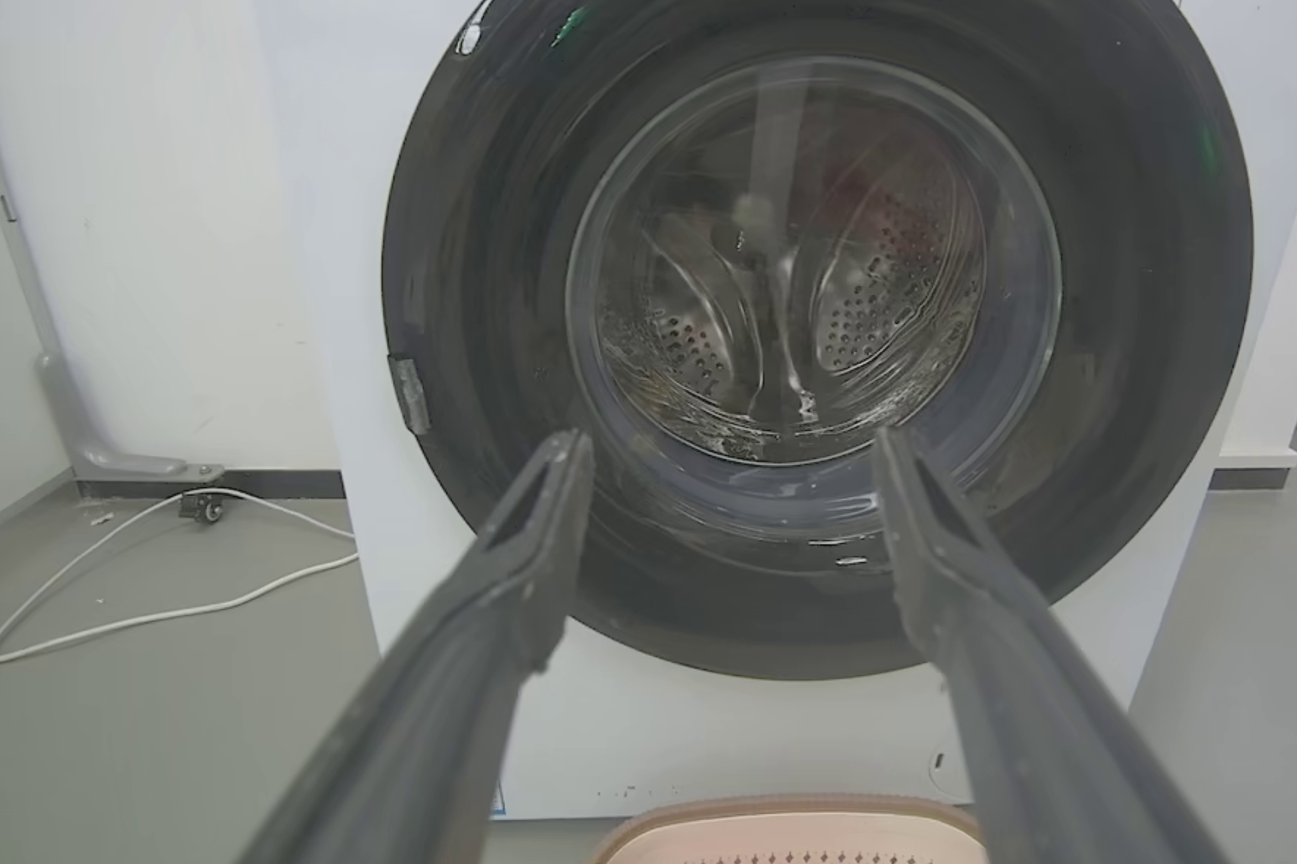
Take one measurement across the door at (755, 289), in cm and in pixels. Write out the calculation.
Physical span ≈ 48.5 cm
Endpoints: (383, 289), (1249, 289)
Span in the image = 1249 - 383 = 866 px
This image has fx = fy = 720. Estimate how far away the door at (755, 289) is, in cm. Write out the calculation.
Depth = focal length * physical span / span in the image = 720 * 48.5 / 866 = 40.3 cm
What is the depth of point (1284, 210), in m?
0.437
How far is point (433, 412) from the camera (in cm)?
42.3
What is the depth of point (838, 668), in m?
0.509
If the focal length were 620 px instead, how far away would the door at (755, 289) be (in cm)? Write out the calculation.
Depth = focal length * physical span / span in the image = 620 * 48.5 / 866 = 34.7 cm
